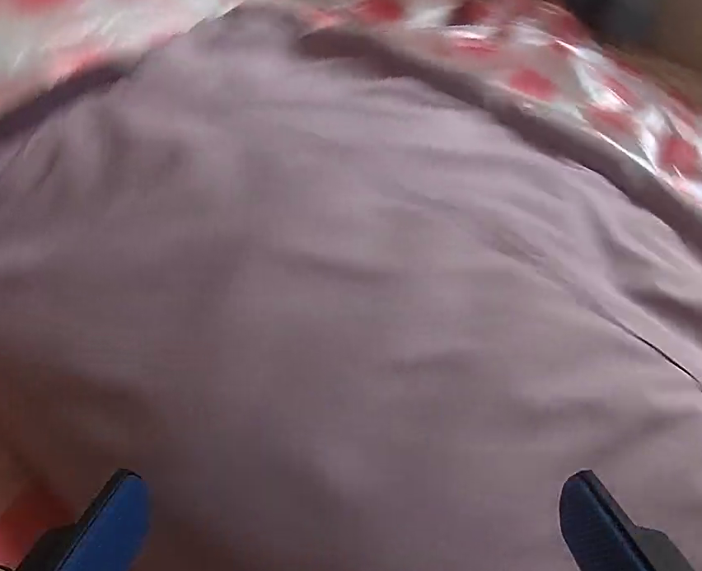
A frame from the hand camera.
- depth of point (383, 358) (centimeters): 16
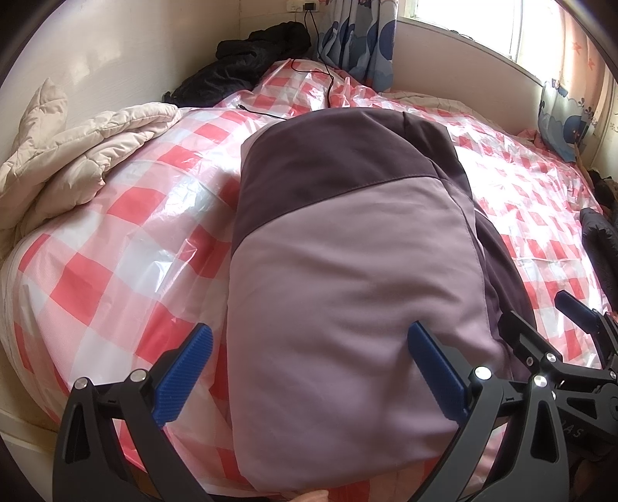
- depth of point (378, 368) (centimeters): 11
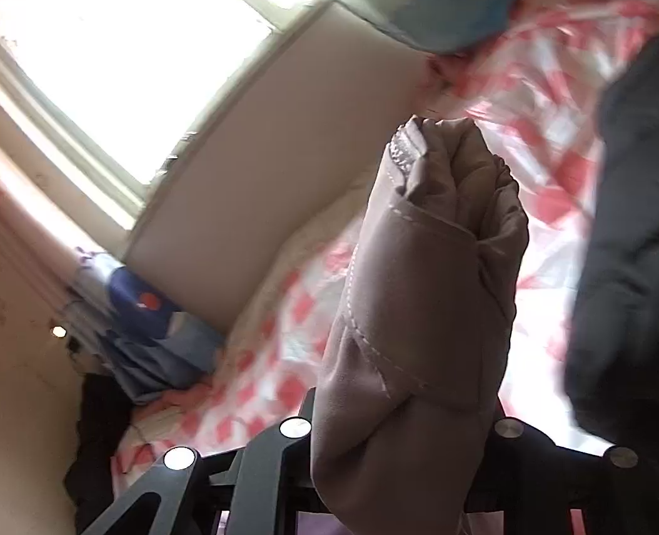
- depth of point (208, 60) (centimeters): 98
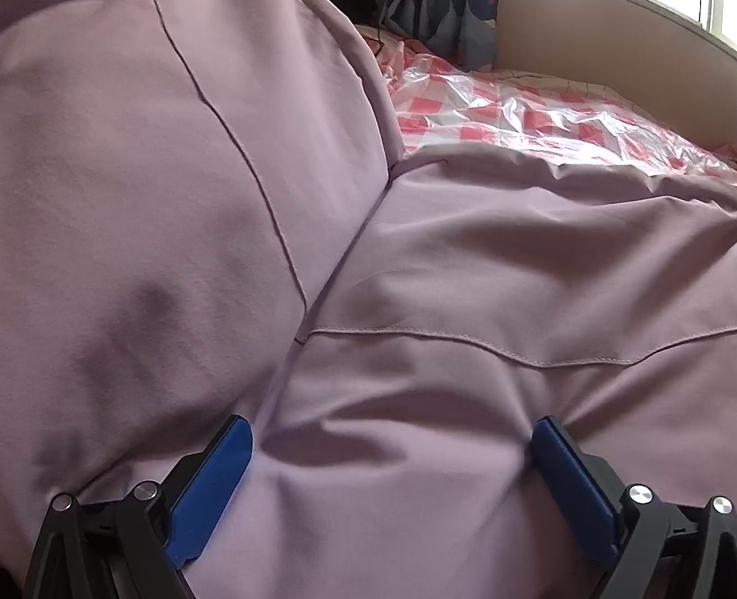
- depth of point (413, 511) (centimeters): 9
